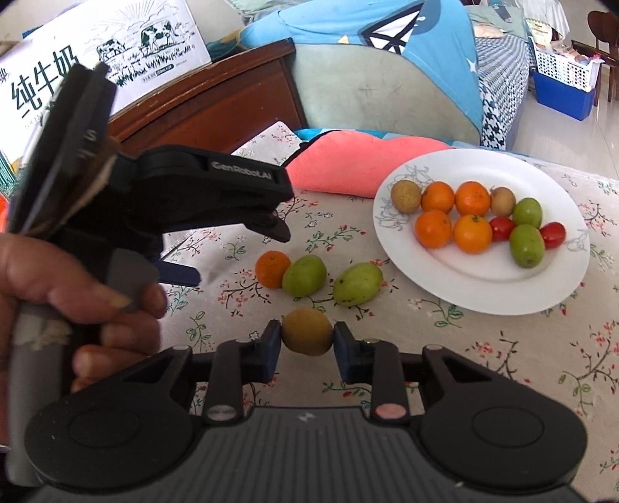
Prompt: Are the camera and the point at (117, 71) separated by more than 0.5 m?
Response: No.

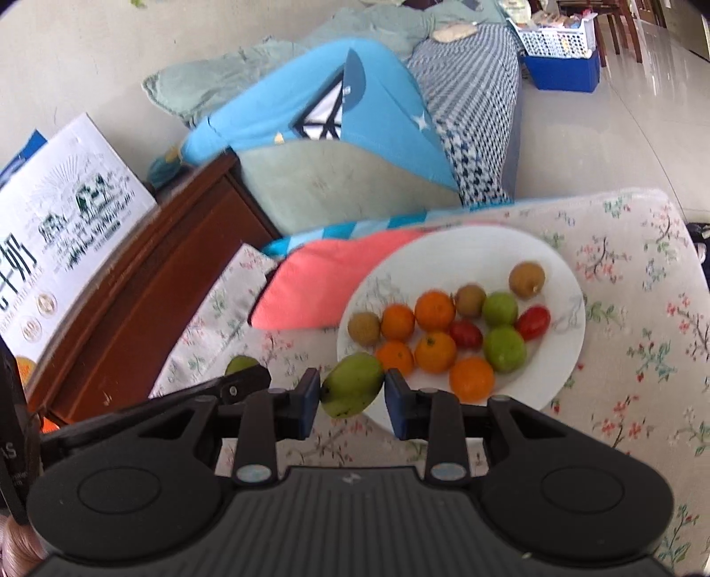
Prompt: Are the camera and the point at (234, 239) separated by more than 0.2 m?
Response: Yes.

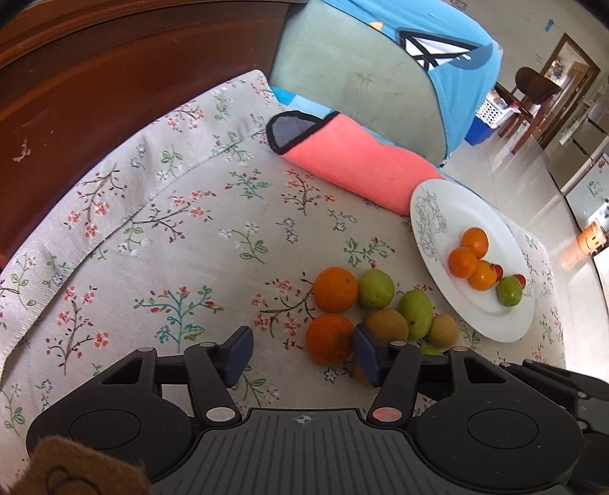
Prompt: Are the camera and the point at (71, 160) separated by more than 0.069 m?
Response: Yes.

